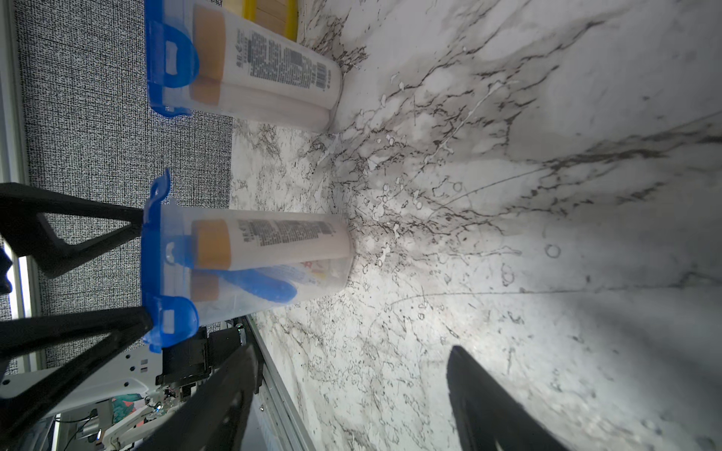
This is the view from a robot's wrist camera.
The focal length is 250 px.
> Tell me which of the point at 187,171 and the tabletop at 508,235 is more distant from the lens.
point at 187,171
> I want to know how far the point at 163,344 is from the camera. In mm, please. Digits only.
136
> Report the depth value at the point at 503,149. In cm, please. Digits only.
12.7
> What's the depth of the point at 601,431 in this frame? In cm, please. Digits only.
9.8
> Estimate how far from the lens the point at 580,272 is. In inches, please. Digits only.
4.1
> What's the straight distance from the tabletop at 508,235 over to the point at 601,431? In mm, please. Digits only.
77
